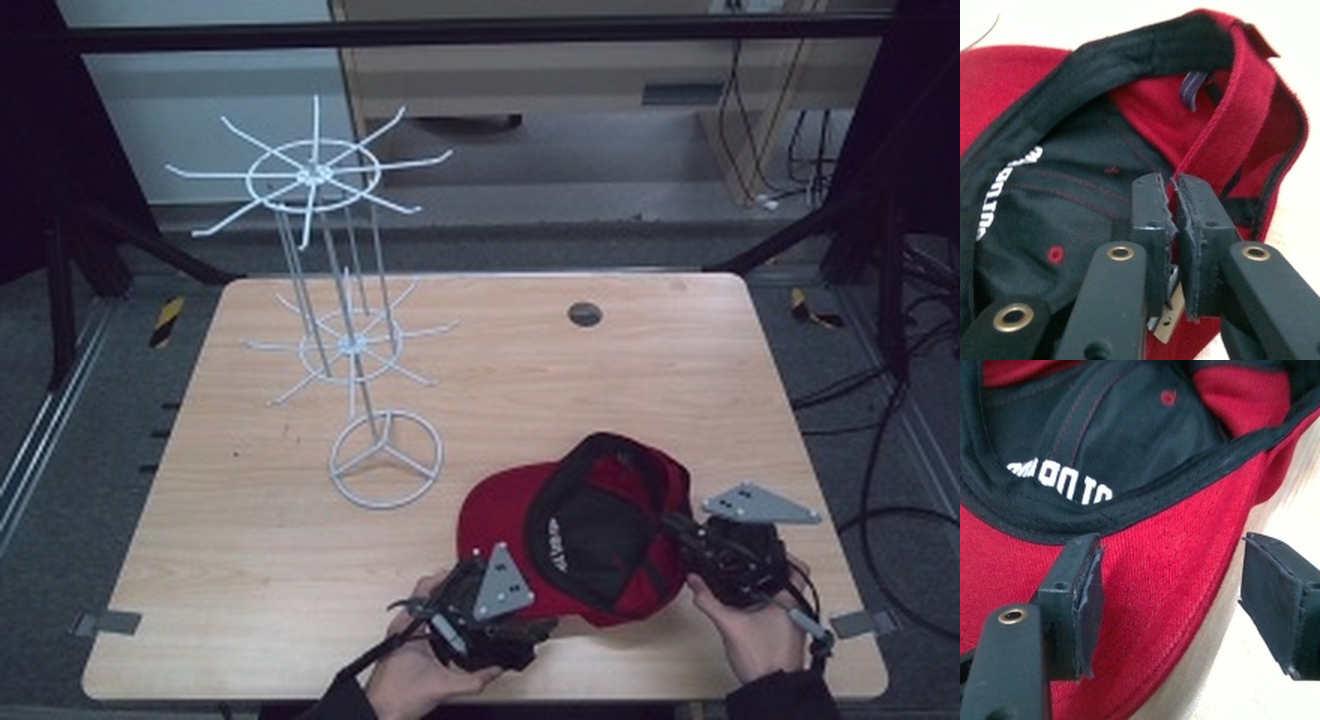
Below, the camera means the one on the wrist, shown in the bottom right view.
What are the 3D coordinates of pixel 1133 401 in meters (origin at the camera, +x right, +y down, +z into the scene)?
(-0.003, -0.070, 0.163)

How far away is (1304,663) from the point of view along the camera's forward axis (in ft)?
0.24

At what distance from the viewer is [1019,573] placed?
12.7cm

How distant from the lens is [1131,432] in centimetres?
16.0

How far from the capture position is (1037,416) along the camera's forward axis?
189 mm

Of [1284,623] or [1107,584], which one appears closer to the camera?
[1284,623]

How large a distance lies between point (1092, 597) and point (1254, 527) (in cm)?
9.9

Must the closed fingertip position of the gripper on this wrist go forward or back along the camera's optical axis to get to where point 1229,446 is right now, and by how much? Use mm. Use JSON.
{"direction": "forward", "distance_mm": 21}

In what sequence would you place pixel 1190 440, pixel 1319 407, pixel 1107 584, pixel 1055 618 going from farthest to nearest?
pixel 1190 440 → pixel 1319 407 → pixel 1107 584 → pixel 1055 618

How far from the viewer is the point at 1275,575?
0.08m

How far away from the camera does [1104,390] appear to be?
0.16 m

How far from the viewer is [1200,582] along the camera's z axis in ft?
0.36

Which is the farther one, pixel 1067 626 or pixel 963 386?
pixel 963 386

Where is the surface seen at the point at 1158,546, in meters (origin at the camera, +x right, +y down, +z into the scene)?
(0.007, 0.002, 0.121)

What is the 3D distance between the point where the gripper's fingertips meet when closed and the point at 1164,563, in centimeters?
0.4

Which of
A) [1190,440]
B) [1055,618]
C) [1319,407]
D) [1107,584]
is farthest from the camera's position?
[1190,440]

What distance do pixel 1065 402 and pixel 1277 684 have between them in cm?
15.9

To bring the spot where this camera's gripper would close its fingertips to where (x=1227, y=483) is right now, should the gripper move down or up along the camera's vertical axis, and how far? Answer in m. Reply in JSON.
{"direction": "up", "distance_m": 0.029}

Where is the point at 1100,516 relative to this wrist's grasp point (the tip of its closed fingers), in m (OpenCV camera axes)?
(-0.026, -0.017, 0.022)

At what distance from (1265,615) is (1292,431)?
0.279 feet

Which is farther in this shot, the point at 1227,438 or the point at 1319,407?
the point at 1227,438

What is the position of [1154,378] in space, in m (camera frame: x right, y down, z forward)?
(0.007, -0.084, 0.168)

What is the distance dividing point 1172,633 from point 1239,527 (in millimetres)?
42

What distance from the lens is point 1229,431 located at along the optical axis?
0.16m

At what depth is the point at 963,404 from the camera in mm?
160

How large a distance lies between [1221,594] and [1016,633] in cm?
9.5
